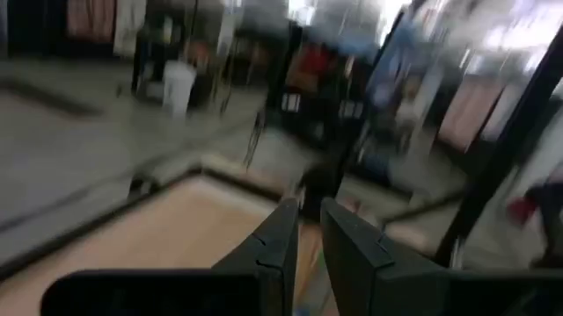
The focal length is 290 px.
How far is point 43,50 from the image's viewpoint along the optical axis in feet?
13.737

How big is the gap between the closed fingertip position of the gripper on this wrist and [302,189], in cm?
66.0

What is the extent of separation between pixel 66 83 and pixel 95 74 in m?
0.785

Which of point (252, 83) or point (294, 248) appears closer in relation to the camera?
point (294, 248)

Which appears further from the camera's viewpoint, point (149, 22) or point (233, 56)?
point (233, 56)

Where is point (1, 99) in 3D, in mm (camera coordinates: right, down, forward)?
(-2887, -624, 2885)

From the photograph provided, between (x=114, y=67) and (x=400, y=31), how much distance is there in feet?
18.561

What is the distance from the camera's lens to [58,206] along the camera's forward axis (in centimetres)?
177.3

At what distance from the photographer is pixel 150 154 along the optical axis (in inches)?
108.99

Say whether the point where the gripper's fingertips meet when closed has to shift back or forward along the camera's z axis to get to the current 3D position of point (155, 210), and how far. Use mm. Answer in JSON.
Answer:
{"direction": "forward", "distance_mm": 305}

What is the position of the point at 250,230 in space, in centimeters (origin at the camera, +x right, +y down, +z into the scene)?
(-5.1, 10.6, 43.0)

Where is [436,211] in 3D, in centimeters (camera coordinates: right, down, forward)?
(37.4, 12.4, 69.3)

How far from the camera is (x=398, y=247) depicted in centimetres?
6.7

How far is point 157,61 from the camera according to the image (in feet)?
13.606

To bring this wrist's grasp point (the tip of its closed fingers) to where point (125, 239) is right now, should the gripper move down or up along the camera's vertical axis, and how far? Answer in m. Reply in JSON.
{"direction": "down", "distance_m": 0.077}

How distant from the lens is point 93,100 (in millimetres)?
3537

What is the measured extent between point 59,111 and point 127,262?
11.571 feet

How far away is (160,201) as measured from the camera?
437 mm

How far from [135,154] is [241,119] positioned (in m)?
2.099

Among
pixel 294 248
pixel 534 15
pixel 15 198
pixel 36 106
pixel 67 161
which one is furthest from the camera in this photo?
pixel 534 15

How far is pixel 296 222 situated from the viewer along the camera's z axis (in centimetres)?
8.4

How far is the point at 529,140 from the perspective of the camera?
583mm

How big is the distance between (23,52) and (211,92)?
8.628 ft

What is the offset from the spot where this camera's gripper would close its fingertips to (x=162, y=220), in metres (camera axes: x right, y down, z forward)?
(-0.180, 0.065, 0.287)

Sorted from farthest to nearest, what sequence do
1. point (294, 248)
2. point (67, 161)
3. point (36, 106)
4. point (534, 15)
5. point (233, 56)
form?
point (233, 56), point (534, 15), point (36, 106), point (67, 161), point (294, 248)

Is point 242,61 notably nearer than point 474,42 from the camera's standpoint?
No

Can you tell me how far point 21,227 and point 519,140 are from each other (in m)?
2.201
